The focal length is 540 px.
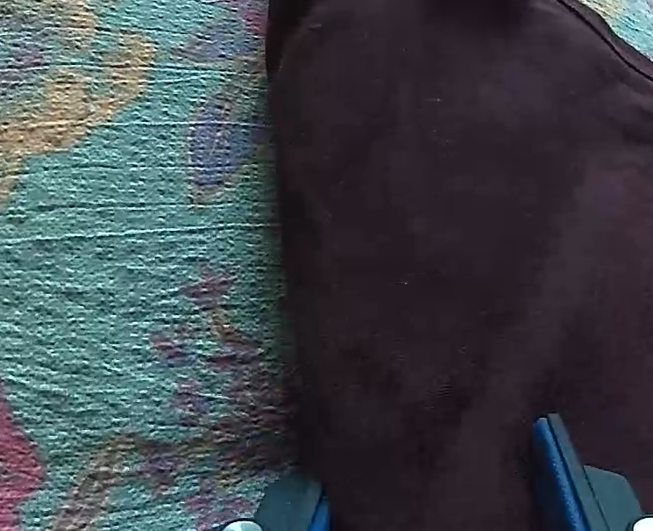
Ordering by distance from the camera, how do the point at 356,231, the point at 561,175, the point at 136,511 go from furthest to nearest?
the point at 561,175
the point at 356,231
the point at 136,511

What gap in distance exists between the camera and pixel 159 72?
0.116m

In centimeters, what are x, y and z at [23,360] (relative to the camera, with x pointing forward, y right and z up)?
(8.5, -5.6, -1.6)

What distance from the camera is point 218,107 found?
121 millimetres

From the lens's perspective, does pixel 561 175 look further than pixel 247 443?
Yes

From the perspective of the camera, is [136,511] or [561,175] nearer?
[136,511]

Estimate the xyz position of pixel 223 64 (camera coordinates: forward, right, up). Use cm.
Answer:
(12.5, -2.7, 4.9)

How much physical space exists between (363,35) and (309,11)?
15mm

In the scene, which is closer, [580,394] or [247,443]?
[247,443]

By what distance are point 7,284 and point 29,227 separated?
12 millimetres

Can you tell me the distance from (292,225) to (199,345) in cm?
3.1

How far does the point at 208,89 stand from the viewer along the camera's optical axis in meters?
0.121

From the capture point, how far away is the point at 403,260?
0.373ft

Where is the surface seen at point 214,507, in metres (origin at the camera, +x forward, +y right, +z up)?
(0.094, -0.023, -0.045)

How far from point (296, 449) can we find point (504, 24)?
0.139 m

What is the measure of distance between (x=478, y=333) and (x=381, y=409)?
0.030 m

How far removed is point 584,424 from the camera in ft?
0.400

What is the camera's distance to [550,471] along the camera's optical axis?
0.093 metres

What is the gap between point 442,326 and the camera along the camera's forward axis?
0.369ft

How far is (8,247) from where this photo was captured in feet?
0.293

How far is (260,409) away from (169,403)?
19 millimetres

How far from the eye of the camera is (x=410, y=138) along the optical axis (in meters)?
0.123

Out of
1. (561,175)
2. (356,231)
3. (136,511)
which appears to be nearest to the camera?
(136,511)
